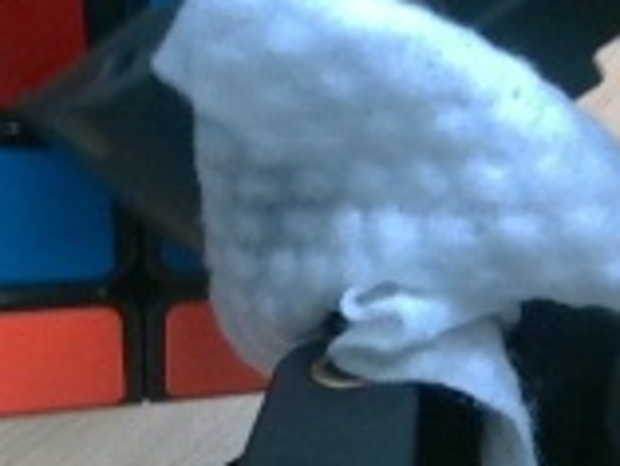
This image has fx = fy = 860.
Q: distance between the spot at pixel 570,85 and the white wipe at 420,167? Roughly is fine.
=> 13 millimetres
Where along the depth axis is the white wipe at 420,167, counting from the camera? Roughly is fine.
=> 67 millimetres
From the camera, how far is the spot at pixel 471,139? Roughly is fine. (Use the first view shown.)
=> 65 millimetres
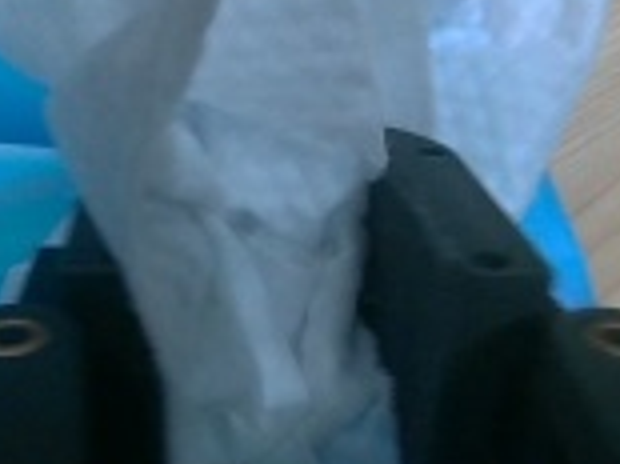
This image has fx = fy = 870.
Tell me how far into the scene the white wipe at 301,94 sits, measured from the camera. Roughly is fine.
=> 84 millimetres
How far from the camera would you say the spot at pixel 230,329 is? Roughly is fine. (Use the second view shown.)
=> 76 millimetres
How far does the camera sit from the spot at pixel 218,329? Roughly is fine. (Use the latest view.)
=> 76 millimetres
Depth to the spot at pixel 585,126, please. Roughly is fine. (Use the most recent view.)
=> 184 millimetres
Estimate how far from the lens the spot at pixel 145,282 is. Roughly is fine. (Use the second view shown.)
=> 77 millimetres
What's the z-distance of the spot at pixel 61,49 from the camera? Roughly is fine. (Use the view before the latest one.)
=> 57 millimetres
